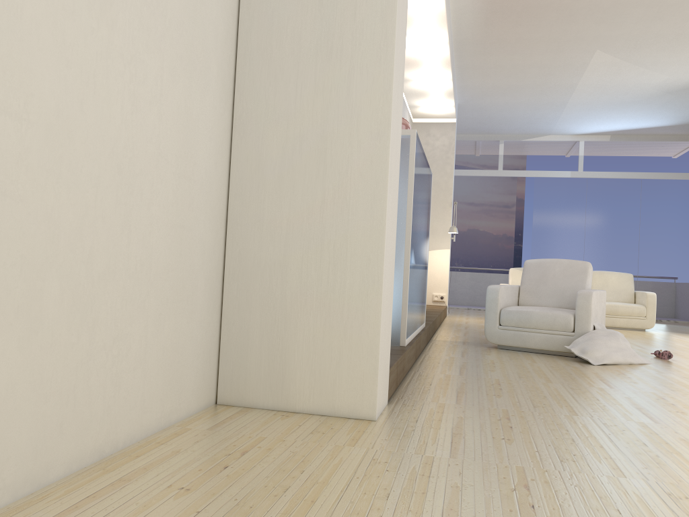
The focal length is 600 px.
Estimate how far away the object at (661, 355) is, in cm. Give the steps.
Opposite edges: (653, 354), (672, 355)
Actual span ≈ 17.6 cm
Span in the image = √((672 - 653)² + (355 - 354)²) = 19 px
Distance = focal length × actual span / span in the image = 600 × 17.6 / 19 = 555.8 cm
